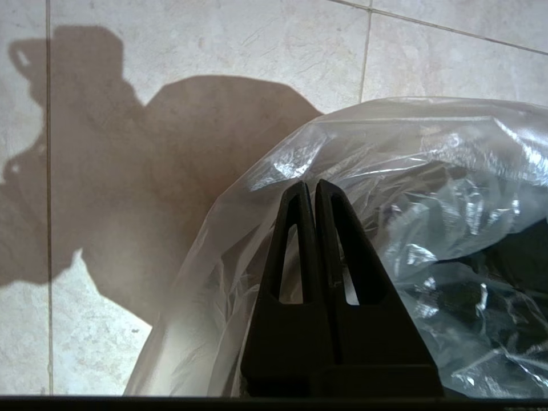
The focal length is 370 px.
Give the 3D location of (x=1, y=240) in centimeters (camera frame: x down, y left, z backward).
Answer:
(3.1, 24.2, -33.0)

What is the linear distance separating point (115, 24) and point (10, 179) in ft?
0.539

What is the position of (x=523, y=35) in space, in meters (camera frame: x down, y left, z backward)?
(-0.221, -0.323, -0.477)

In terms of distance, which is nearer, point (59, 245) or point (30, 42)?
point (30, 42)

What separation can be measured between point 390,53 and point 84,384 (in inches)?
18.88

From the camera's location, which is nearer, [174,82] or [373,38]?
[174,82]

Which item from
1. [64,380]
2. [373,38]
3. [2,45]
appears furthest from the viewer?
[373,38]

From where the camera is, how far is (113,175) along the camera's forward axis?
0.351m

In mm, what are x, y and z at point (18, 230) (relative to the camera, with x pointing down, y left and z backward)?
(22, 229, -333)

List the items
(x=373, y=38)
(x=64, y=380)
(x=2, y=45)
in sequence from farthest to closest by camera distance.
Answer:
(x=373, y=38)
(x=64, y=380)
(x=2, y=45)

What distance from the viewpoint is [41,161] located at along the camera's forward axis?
0.331 m

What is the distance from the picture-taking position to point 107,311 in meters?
0.368

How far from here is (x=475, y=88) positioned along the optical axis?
0.463 m

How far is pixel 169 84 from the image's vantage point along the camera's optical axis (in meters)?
0.354

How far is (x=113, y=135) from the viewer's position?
0.346 metres

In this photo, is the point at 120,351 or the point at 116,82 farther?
the point at 120,351

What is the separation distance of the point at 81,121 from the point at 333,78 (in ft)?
0.835

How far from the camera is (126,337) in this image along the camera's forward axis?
14.88 inches

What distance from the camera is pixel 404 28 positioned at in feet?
1.378

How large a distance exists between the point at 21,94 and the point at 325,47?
0.949ft

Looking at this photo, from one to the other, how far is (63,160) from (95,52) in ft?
0.328

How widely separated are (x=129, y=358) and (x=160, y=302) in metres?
0.066

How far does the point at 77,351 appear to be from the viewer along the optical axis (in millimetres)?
364
